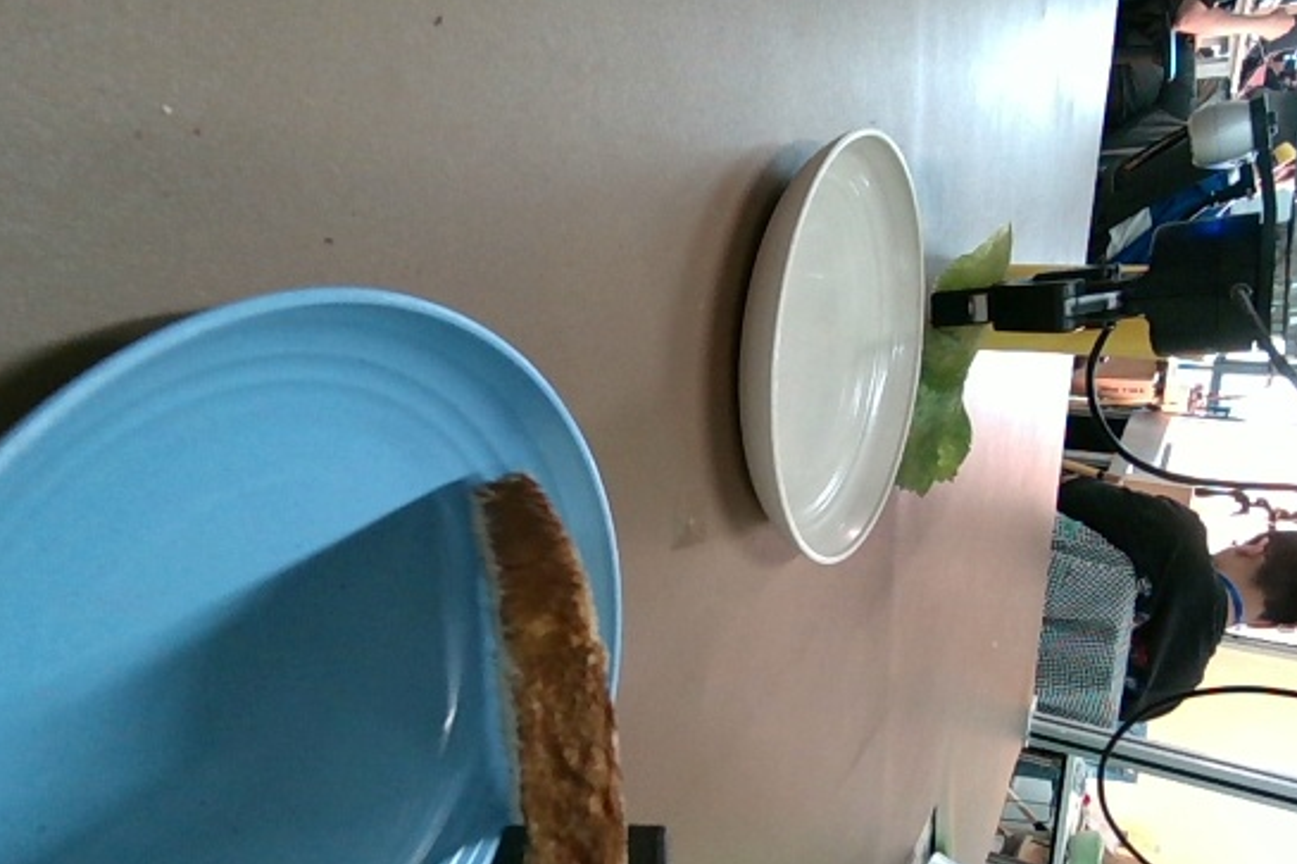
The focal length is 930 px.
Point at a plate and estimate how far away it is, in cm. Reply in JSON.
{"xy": [831, 355], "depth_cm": 47.7}
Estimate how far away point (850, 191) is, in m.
0.45
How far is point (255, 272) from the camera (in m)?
0.20
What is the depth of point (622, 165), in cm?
30.3
